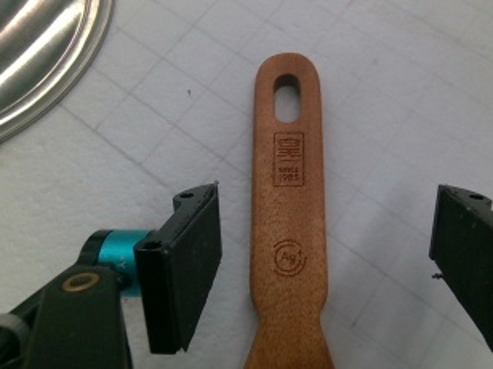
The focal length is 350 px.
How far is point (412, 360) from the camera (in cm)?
11.3
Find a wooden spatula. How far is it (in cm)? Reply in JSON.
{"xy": [288, 357], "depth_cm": 10.7}
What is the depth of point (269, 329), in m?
0.11
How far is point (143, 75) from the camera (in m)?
0.14
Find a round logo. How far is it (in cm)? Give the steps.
Position in the image: (288, 257)
Endpoints: (289, 240), (289, 275)
Size in the image = 275 - 240 = 35 px
Real size ≈ 1.1 cm
Distance from the camera = focal length · real size / size in the image = 350 · 1.1 / 35 = 11.0 cm
